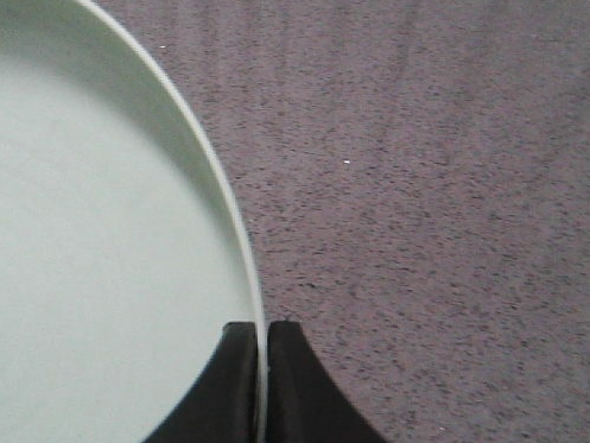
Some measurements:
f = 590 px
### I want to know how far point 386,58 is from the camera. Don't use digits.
fifty-four centimetres

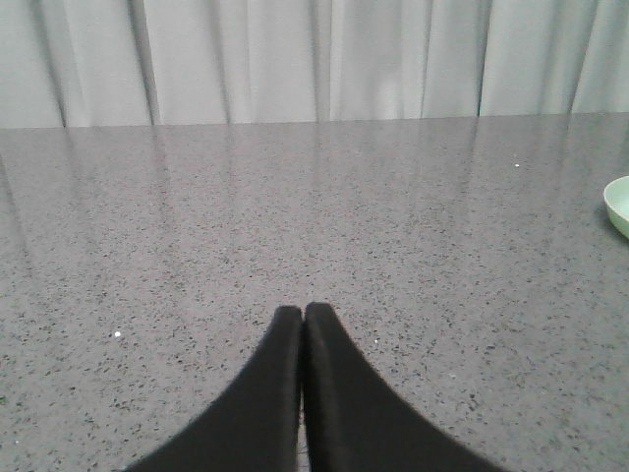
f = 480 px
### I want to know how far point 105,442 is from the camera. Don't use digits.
twenty-two centimetres

